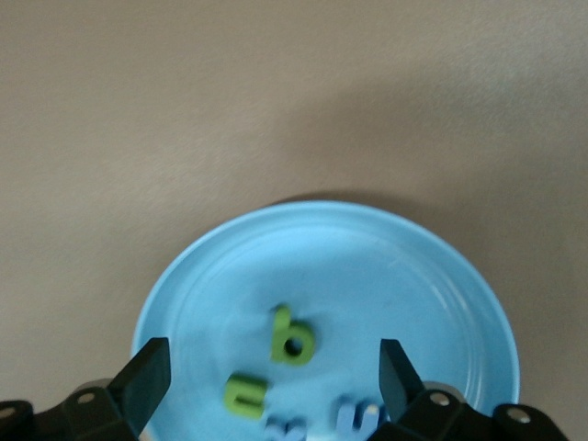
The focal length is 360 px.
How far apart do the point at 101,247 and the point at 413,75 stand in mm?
196

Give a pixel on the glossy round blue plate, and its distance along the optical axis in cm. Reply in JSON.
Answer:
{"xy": [441, 276], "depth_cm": 18.2}

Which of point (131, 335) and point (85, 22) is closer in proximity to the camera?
point (85, 22)

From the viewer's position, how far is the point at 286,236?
7.39 inches

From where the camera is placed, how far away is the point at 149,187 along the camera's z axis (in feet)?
0.648

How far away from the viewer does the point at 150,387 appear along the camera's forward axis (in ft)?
0.429

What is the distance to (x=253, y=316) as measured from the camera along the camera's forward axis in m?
0.203

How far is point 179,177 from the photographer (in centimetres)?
19.5

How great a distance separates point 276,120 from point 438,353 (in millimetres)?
154

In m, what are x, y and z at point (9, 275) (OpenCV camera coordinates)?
(-0.175, 0.031, 0.215)

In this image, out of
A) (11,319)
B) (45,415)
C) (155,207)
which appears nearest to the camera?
(45,415)

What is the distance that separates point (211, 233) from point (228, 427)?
0.425 feet

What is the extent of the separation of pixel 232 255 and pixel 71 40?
141 millimetres

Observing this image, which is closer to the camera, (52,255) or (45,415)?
(45,415)

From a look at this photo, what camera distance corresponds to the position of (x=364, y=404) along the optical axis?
0.682 feet

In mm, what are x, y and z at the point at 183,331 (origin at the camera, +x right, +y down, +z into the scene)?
(-65, 61, 202)

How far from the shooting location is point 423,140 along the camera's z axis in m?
0.182

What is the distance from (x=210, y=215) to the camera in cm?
19.8
